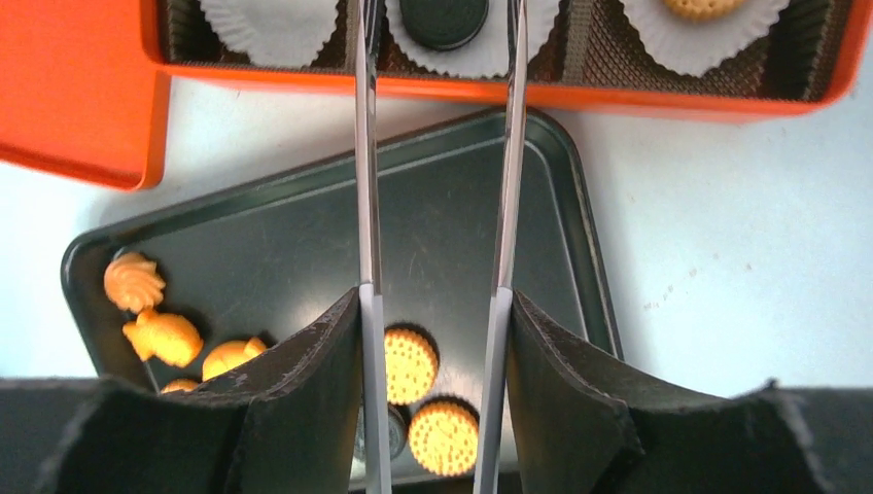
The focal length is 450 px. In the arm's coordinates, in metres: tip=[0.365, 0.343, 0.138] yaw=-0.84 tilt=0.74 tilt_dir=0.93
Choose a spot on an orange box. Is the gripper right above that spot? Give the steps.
Orange box: pixel (659, 98)
Where the gripper would land: (473, 241)
Gap right in the image ≈ 0.084 m
Gap up in the image ≈ 0.073 m
Image right, in the arm's axes = (cos(yaw), sin(yaw)) = (cos(-0.84), sin(-0.84)) = (0.667, -0.745)
Image up, in the arm's axes = (-sin(yaw), cos(yaw)) = (0.745, 0.667)
Move = gap right · image right + gap up · image up = 0.084 · (0.667, -0.745) + 0.073 · (0.745, 0.667) = (0.110, -0.014) m
New position = tip + move = (0.365, 0.343) + (0.110, -0.014) = (0.475, 0.329) m
Length of the move = √(0.110² + (-0.014)²) = 0.111 m
Lined up (within 0.02 m)? 0.111 ≥ 0.02, so no
